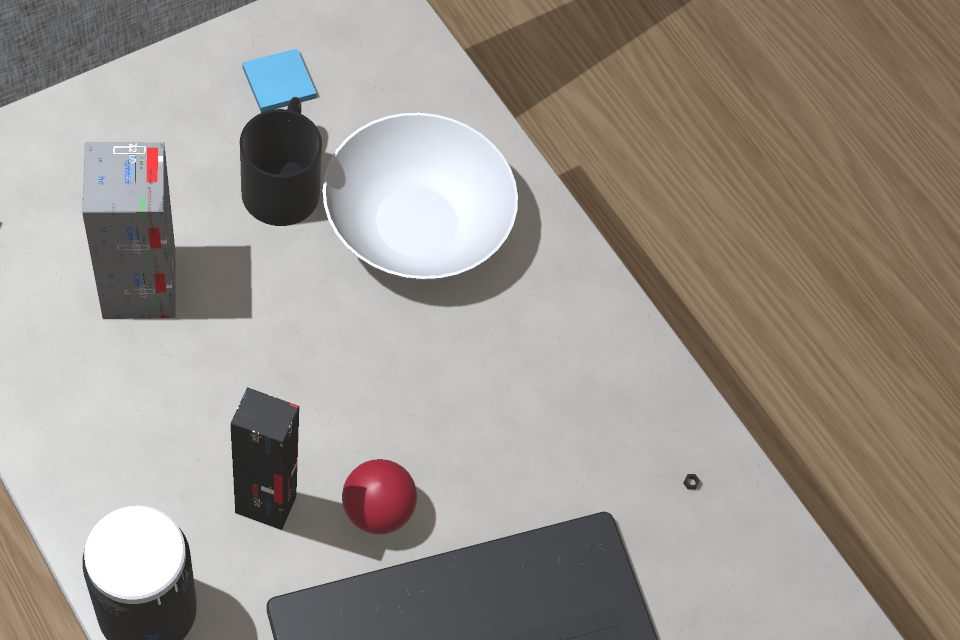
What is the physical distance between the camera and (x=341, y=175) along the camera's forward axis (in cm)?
162.1

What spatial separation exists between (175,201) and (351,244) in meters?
0.19

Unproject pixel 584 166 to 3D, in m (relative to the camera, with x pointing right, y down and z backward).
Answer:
(0.167, -0.245, -2.640)

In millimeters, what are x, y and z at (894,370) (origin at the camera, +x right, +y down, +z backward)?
(632, 77, -2527)

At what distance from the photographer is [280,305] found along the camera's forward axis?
1588 mm

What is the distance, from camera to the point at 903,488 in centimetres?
243.5

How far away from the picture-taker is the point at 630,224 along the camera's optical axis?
2598 mm

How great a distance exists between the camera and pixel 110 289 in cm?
151.1

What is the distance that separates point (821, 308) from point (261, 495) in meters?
1.36

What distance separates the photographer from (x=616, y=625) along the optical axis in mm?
1461

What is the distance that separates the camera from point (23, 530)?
225.8 cm

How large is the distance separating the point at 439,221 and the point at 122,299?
32.3 cm

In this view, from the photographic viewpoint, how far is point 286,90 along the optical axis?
1.69 m

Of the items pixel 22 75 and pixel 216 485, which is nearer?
pixel 216 485

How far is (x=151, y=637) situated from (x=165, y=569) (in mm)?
98

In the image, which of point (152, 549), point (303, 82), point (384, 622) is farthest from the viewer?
point (303, 82)

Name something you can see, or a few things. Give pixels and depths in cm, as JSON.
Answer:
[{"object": "box", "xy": [265, 457], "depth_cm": 134.9}, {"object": "mug", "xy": [281, 154], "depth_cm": 165.1}]

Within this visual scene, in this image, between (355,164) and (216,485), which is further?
(355,164)
